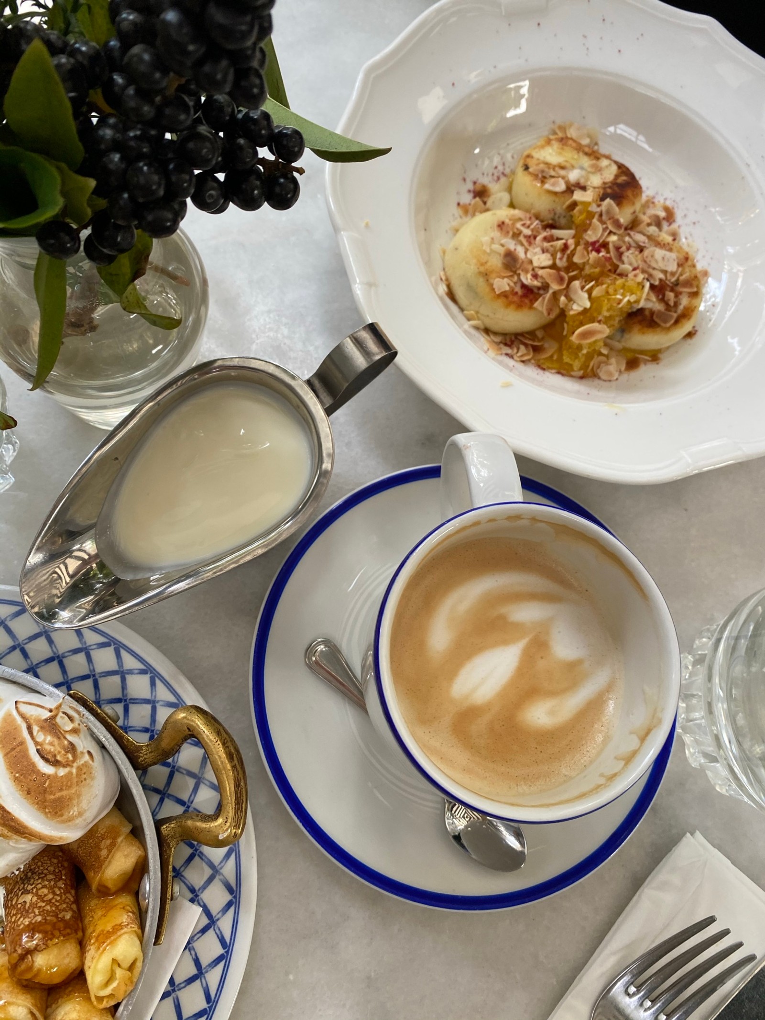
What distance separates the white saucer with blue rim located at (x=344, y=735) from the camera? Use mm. I'd say 376 mm.
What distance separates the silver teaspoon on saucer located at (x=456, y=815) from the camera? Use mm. I'd say 371 mm.
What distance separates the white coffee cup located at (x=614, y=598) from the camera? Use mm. I'd say 345 mm.
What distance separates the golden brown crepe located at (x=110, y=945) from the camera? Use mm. I'd say 324 mm.
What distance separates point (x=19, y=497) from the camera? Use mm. I'd say 400 mm.
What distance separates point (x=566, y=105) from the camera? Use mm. I'd say 466 mm.
